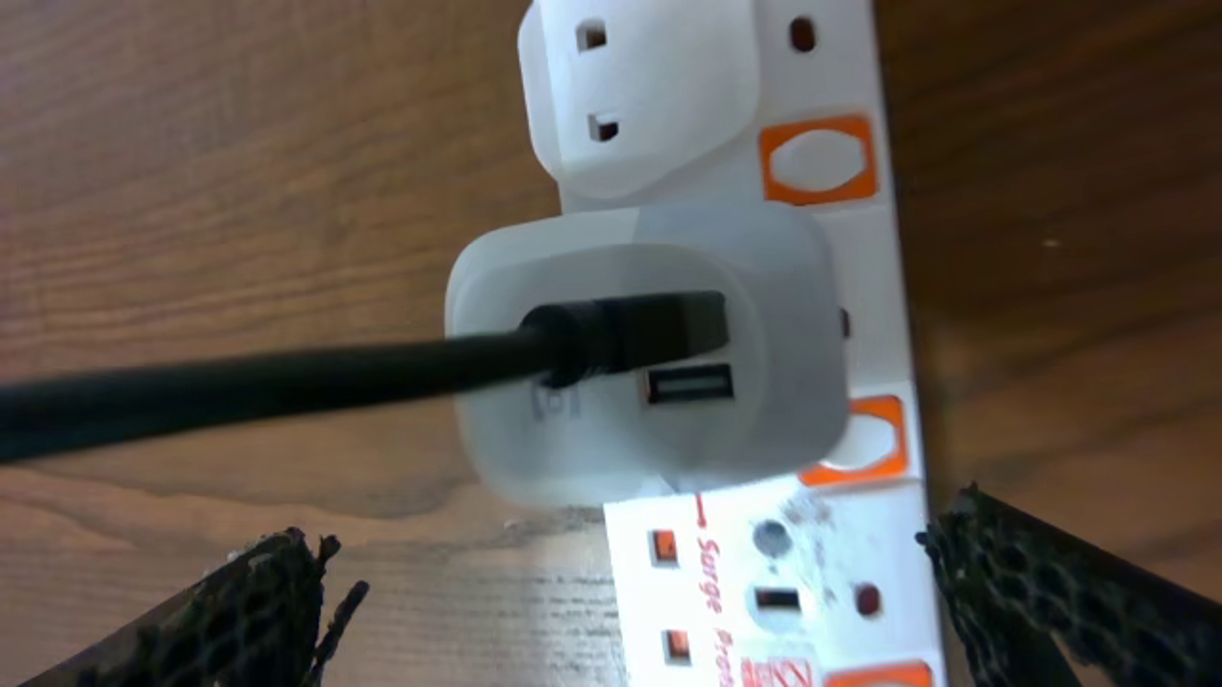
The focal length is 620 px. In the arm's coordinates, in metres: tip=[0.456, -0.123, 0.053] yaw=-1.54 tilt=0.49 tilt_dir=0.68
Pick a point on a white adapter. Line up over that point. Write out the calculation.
White adapter: pixel (728, 418)
Where the gripper would land: (666, 492)
Offset right in the picture ≈ 0.019 m
Offset up in the picture ≈ 0.022 m
Picture right, in the arm's axes = (cos(yaw), sin(yaw)) = (cos(-1.54), sin(-1.54)) = (0.031, -1.000)
Picture up, in the arm's axes = (-sin(yaw), cos(yaw)) = (1.000, 0.031)
Move = offset right × picture right + offset up × picture up = 0.019 × (0.031, -1.000) + 0.022 × (1.000, 0.031) = (0.023, -0.018) m
New position = tip + move = (0.456, -0.123) + (0.023, -0.018) = (0.479, -0.141) m
Length of the move = √(0.023² + (-0.018)²) = 0.029 m
Lined up before moving (within 0.02 m)? 0.029 ≥ 0.02, so no
